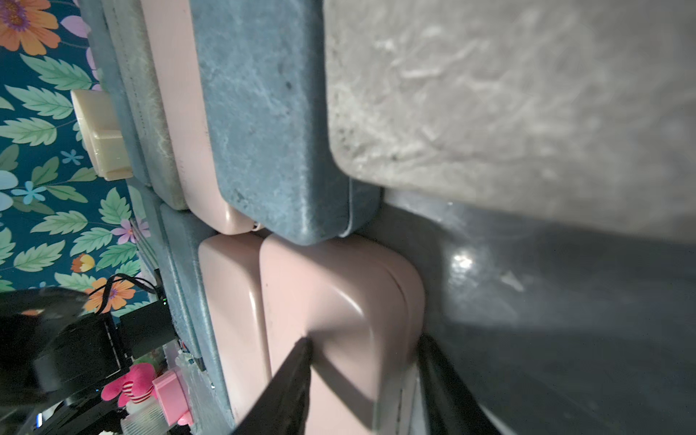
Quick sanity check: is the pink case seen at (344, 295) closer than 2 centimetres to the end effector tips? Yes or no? No.
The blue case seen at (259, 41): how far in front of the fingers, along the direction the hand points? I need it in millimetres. 13
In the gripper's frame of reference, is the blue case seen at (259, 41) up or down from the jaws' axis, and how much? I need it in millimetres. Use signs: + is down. -97
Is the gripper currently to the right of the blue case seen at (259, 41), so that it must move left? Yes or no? Yes.
